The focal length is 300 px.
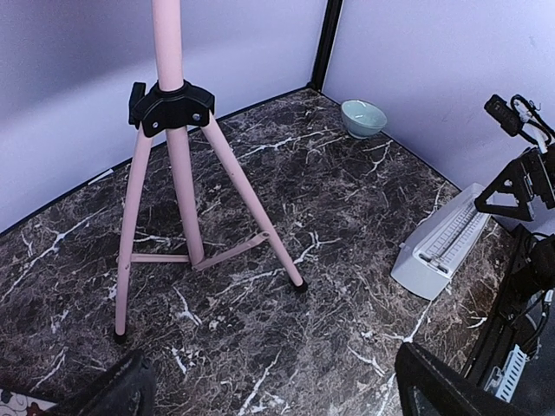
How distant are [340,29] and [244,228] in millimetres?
647

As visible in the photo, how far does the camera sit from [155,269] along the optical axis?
429 mm

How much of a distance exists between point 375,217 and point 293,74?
1.615 feet

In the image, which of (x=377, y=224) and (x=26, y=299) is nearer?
(x=26, y=299)

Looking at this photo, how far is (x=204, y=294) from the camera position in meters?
0.41

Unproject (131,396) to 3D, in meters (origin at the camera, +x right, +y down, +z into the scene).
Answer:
(-0.043, 0.058, 0.073)

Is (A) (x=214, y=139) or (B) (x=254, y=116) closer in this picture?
(A) (x=214, y=139)

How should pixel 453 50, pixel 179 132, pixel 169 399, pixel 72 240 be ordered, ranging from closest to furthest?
pixel 179 132 < pixel 169 399 < pixel 72 240 < pixel 453 50

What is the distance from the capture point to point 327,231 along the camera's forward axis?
0.51 m

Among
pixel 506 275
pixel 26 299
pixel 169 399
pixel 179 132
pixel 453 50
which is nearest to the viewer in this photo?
pixel 179 132

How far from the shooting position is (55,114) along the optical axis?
0.41m

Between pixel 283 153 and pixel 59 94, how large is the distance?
18.02 inches

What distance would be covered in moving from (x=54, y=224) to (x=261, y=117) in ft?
1.71

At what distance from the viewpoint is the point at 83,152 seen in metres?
0.50

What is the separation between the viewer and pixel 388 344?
1.274ft

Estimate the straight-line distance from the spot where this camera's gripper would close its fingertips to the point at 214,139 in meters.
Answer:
0.18

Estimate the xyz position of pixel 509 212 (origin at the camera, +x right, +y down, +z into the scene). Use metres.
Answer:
(0.263, 0.004, 0.254)

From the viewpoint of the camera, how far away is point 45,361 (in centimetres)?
30.5

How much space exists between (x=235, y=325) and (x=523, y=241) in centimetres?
68.7

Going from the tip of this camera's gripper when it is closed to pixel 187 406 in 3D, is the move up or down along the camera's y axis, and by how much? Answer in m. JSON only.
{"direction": "down", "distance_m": 0.196}

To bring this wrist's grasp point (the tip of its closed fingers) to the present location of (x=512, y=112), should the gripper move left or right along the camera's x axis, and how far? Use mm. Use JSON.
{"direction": "right", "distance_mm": 277}

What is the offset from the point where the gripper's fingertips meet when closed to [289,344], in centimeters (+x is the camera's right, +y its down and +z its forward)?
(2.4, 13.2, 28.8)

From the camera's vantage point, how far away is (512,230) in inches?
23.00

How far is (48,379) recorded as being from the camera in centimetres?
29.1

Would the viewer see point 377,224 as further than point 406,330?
Yes

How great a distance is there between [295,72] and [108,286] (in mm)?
720

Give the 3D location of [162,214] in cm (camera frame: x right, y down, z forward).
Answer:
(-18.6, 0.9, 49.4)
